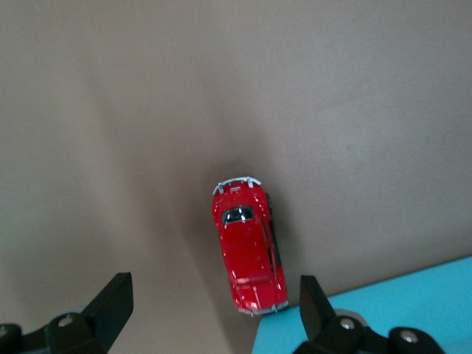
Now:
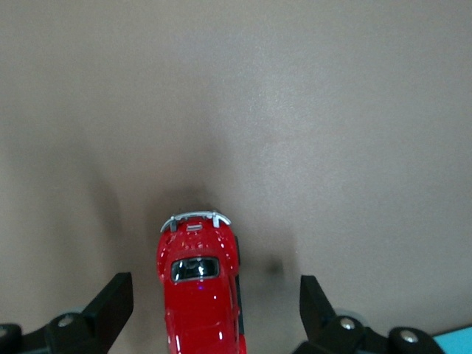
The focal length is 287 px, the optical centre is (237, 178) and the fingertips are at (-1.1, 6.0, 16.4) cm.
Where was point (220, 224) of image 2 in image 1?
[254, 185]
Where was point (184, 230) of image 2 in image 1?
[228, 191]
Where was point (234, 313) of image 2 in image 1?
[269, 245]
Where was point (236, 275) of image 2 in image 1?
[269, 220]
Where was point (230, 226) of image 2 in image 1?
[261, 185]
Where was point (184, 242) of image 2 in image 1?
[229, 199]
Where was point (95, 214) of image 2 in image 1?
[168, 188]
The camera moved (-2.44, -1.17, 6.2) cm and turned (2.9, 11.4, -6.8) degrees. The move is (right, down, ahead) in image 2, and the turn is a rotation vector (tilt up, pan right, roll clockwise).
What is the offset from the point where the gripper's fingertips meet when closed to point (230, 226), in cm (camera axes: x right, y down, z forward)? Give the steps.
Match in image 1: (261, 185)
Lens distortion: small
Corrected for the turn = (261, 185) rotated by (-2.9, -11.4, 6.8) degrees = (202, 199)
Shift in x = 202 - 230 = -28 px
Pixels from centre = 202 - 237 = -35 px
Depth = (focal length * move right - pixels from centre * move ahead) / shift = (287 * (-2.44) - (-35) * 6.2) / (-28) = (-700.28 - (-217)) / (-28) = -483.28 / (-28) = 17.3 cm
Right of the camera = (x - centre x) * depth / focal length = (230 - 237) * 17.3 / 287 = -0.4 cm
Down from the camera = (y - centre y) * depth / focal length = (226 - 178) * 17.3 / 287 = 2.9 cm
Offset = (right, down, depth) - fingertips = (-0.4, 2.9, 17.3) - (-1.1, 6.0, 16.4) = (0.7, -3.1, 0.9) cm
Between the fingers? no
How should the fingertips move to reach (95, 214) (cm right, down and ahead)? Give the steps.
Match in image 1: (168, 188)
Lens distortion: small
Corrected for the turn = (168, 188) rotated by (-2.9, -11.4, 6.8) degrees = (102, 191)
Shift in y = 191 - 214 = -23 px
Pixels from centre = 191 - 178 = 13 px
Depth = (focal length * move down - pixels from centre * move ahead) / shift = (287 * (-1.17) - 13 * 6.2) / (-23) = (-335.79 - 80.6) / (-23) = -416.39 / (-23) = 18.1 cm
Right of the camera = (x - centre x) * depth / focal length = (95 - 237) * 18.1 / 287 = -9.0 cm
Down from the camera = (y - centre y) * depth / focal length = (214 - 178) * 18.1 / 287 = 2.3 cm
Offset = (right, down, depth) - fingertips = (-9.0, 2.3, 18.1) - (-1.1, 6.0, 16.4) = (-7.9, -3.7, 1.7) cm
Between the fingers? no
